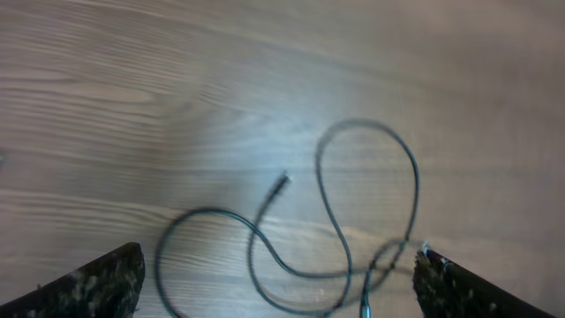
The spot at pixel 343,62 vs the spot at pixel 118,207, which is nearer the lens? the spot at pixel 118,207
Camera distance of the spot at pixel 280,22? 35.6 cm
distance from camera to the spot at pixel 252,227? 34.1 cm
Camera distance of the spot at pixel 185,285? 32.3 cm
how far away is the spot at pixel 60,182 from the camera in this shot 29.7 cm
